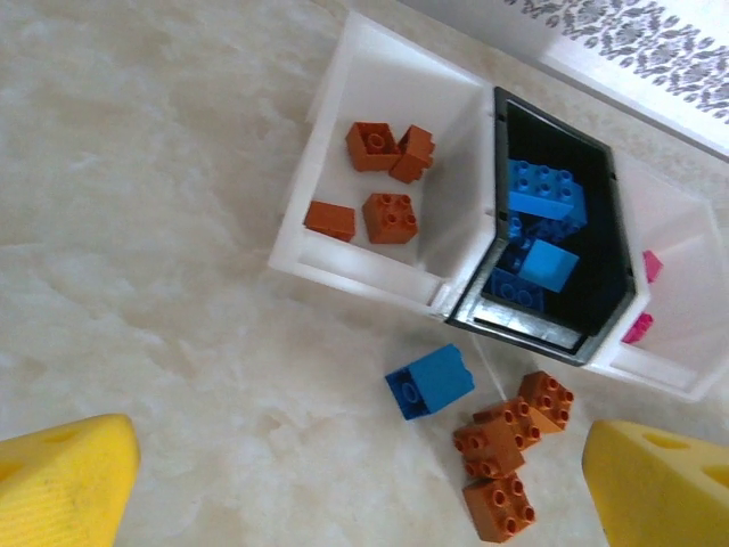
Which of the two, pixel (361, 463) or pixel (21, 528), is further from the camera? pixel (361, 463)
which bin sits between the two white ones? the black bin is in the middle, with a white bin on either side.
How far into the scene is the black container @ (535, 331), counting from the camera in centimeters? 31.2cm
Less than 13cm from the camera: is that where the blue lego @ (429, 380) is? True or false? false
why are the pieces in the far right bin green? they aren't green, the pieces in that bin are pink.
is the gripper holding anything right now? no, there's nothing between the yellow fingers that they're gripping.
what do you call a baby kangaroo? a joey
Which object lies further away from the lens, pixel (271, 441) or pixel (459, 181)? pixel (459, 181)
